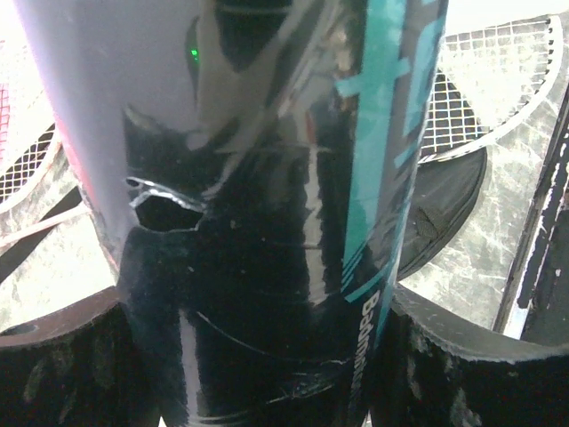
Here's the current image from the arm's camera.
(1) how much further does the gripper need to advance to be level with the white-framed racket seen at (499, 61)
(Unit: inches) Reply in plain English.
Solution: Close to 8.1 inches.
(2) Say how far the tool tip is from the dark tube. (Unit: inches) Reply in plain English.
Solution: Approximately 4.1 inches.
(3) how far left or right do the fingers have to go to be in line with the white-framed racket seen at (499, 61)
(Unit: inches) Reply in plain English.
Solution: About 6.8 inches right.
